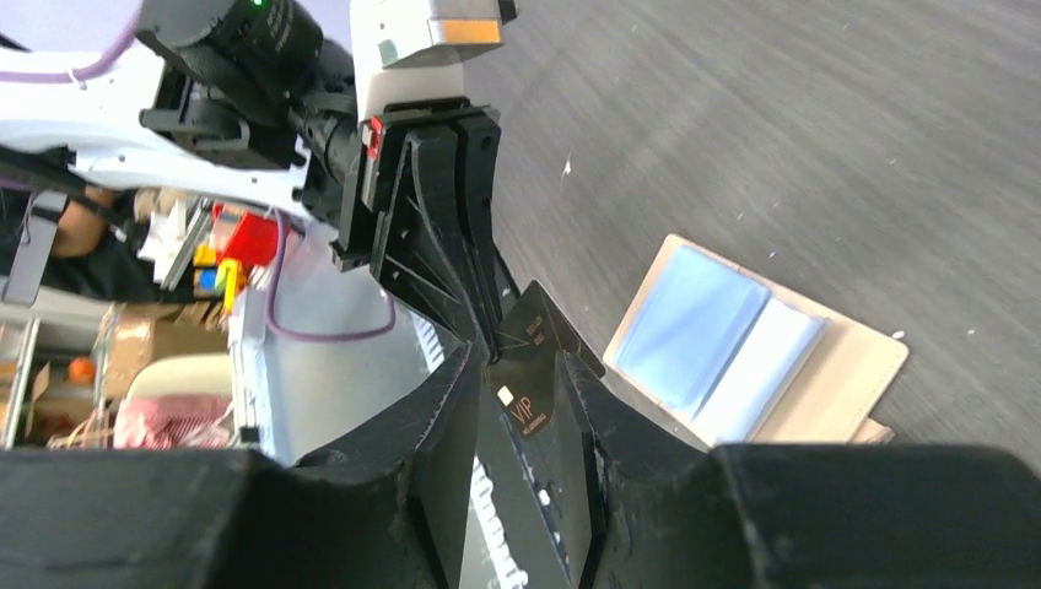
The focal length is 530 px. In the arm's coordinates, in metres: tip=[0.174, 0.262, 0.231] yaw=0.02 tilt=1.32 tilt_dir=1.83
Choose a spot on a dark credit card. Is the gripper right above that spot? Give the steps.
Dark credit card: at (537, 331)
Spot straight below the gripper: (776, 421)
Error right in the image ≈ -0.063 m
Error up in the image ≈ 0.036 m
Image right, in the arm's axes = (cos(yaw), sin(yaw)) = (cos(0.02), sin(0.02)) = (1.000, 0.020)
Image up, in the arm's axes = (-sin(yaw), cos(yaw)) = (-0.020, 1.000)
Move = error right × image right + error up × image up = -0.063 × (1.000, 0.020) + 0.036 × (-0.020, 1.000) = (-0.064, 0.035) m
New position = tip + move = (0.174, 0.262) + (-0.064, 0.035) = (0.110, 0.297) m
Distance to move = √((-0.064)² + 0.035²) = 0.073 m
Lined up (within 0.02 m)? 0.073 ≥ 0.02, so no
